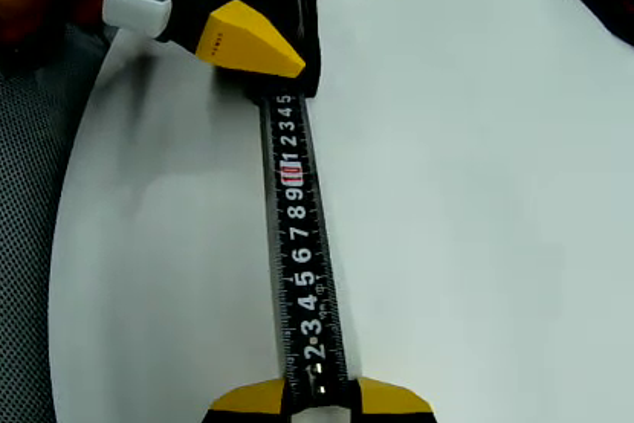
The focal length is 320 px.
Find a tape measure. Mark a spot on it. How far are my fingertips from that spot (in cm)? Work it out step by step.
Where the fingertips would meet: at (330, 366), depth: about 12.5 cm
Tape measure: at (306, 300), depth: about 11.7 cm
Ahead = object depth - fingertip depth = 11.7 - 12.5 = -0.8 cm
Right of the fingertips: about -0.9 cm
Down from the fingertips: about -3.2 cm
Distance = sqrt(ahead^2 + right^2 + down^2) = sqrt((-0.8)^2 + (-0.9)^2 + (-3.2)^2) = 3.4 cm
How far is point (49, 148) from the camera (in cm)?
17.3
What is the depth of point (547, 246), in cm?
14.2
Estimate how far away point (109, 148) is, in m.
0.174
